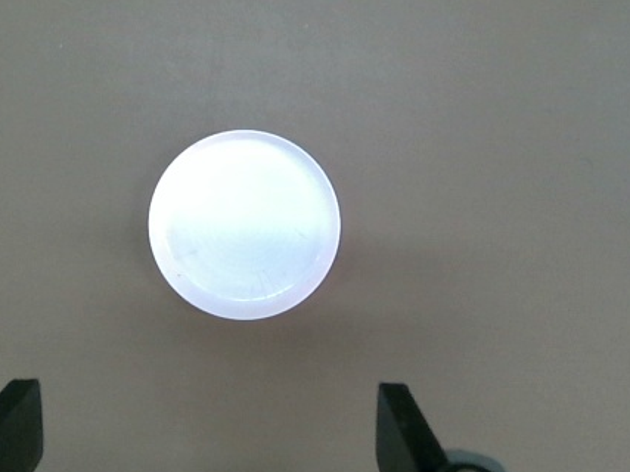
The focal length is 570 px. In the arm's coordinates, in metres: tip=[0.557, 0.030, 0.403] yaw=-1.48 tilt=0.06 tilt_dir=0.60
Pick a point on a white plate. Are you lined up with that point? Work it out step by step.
White plate: pixel (244, 220)
Going straight down, the gripper lands at: (250, 224)
Error right in the picture ≈ -0.007 m
Error up in the picture ≈ 0.004 m
Picture right, in the arm's axes = (cos(yaw), sin(yaw)) = (cos(-1.48), sin(-1.48)) = (0.091, -0.996)
Picture up, in the arm's axes = (-sin(yaw), cos(yaw)) = (0.996, 0.091)
Move = error right * picture right + error up * picture up = -0.007 * (0.091, -0.996) + 0.004 * (0.996, 0.091) = (0.003, 0.007) m
Goal = tip + move = (0.557, 0.030) + (0.003, 0.007) = (0.560, 0.037) m
Length of the move = sqrt(0.003^2 + 0.007^2) = 0.008 m
Lined up (within 0.02 m)? 0.008 < 0.02, so yes
